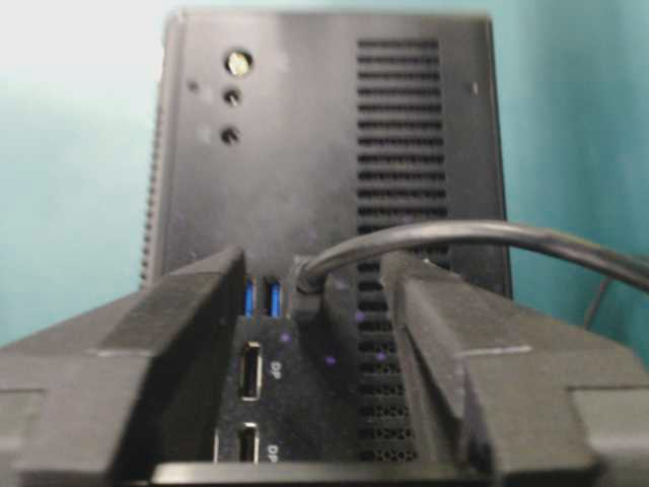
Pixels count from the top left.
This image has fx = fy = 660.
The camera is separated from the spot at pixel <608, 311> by 392 mm.
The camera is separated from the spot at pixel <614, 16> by 448 mm.
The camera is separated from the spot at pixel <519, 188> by 412 mm.
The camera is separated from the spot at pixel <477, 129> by 217 mm.
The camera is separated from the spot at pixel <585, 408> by 78 mm.
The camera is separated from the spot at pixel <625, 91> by 432 mm.
